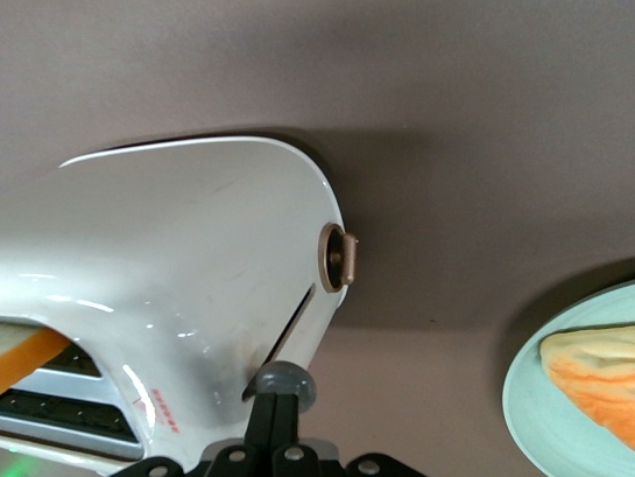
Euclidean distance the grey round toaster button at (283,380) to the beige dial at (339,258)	0.105 m
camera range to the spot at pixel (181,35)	0.268 m
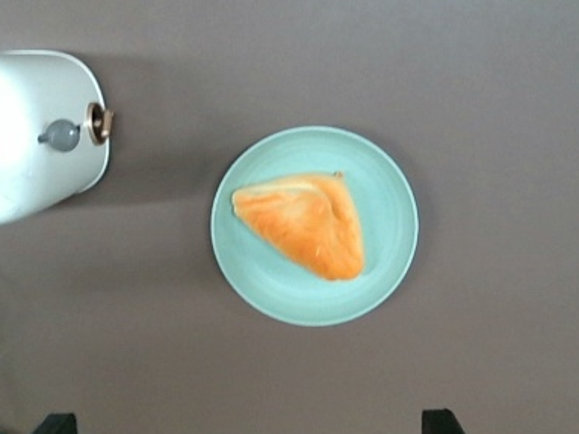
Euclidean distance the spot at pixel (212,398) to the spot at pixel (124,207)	0.230 m
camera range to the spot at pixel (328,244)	0.549 m
